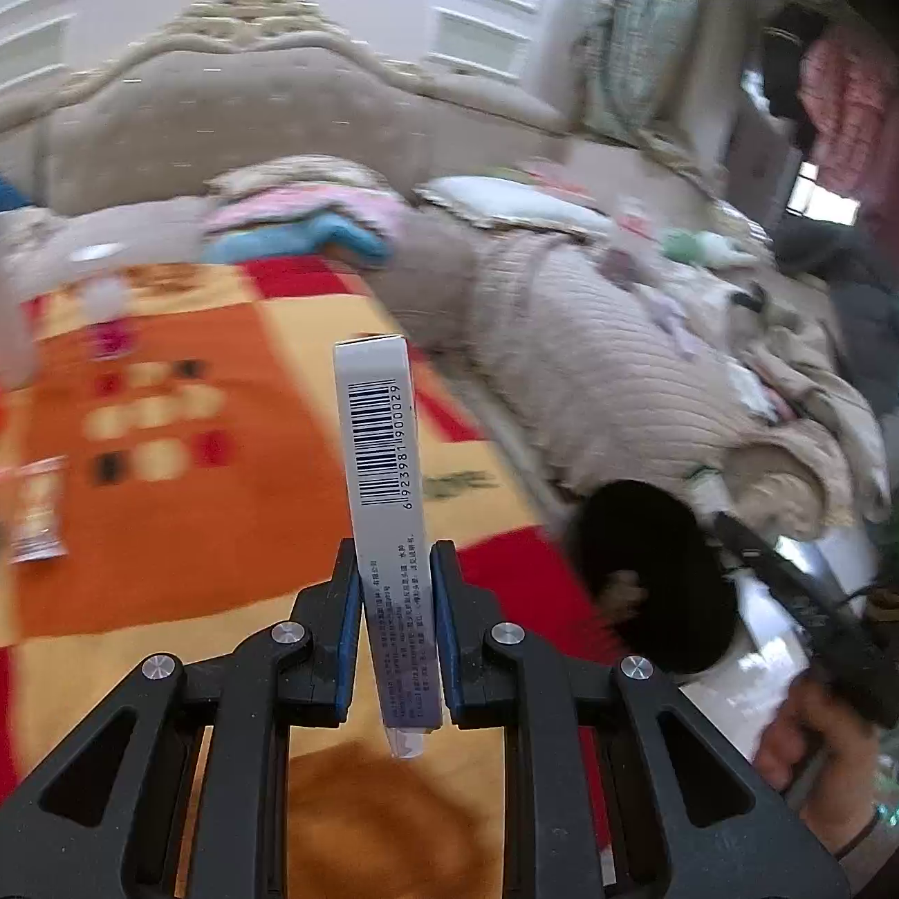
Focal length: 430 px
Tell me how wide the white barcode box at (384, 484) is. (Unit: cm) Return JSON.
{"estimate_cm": 1.8}
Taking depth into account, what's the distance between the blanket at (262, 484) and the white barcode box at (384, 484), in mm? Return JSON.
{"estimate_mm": 188}
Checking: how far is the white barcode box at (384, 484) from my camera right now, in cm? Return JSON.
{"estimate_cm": 10.3}
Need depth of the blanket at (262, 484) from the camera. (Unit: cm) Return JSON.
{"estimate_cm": 27.1}
